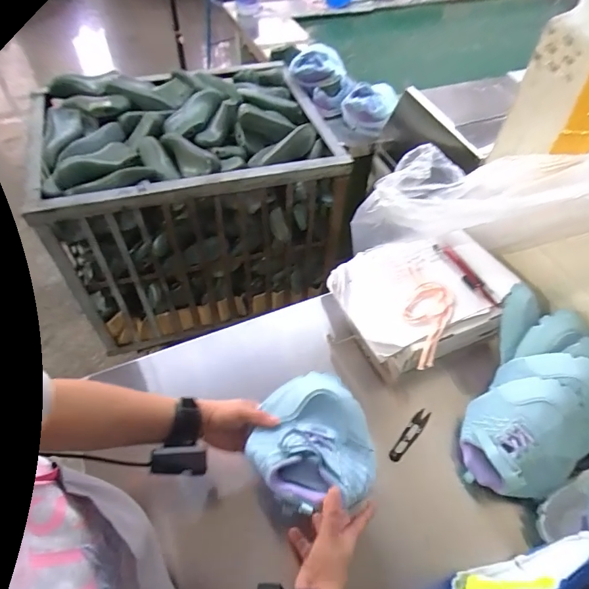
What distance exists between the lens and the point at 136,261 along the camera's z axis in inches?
47.65

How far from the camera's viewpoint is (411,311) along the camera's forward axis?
0.703 m

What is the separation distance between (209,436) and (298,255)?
88.5 cm

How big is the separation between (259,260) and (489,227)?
785 millimetres

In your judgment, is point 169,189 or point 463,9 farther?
point 463,9

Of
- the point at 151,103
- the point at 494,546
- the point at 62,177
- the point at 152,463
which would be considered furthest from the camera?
the point at 151,103

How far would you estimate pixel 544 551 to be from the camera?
54.4 centimetres

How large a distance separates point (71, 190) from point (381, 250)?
29.74 inches

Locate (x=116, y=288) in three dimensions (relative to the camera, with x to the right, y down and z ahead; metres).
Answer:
(-0.523, -0.016, 1.234)

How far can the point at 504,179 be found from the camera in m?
0.687

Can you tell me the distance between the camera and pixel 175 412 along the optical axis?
55.0 centimetres

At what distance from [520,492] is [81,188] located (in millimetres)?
1080

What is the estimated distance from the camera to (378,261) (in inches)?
30.66

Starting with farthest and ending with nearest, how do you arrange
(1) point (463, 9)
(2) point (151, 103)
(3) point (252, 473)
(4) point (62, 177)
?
(1) point (463, 9) > (2) point (151, 103) > (4) point (62, 177) > (3) point (252, 473)

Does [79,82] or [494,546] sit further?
[79,82]

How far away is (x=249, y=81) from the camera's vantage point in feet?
4.661

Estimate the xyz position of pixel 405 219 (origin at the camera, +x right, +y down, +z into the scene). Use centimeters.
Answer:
(19.0, -12.9, 72.2)

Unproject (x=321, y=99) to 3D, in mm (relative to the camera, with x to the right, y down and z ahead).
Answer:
(90, -643, 1387)

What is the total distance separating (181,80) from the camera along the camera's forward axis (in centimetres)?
134.1

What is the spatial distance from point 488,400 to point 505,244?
288mm

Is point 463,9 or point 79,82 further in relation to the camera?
point 463,9

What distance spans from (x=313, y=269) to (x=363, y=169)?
361 millimetres

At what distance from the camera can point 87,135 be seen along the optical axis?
3.786 feet
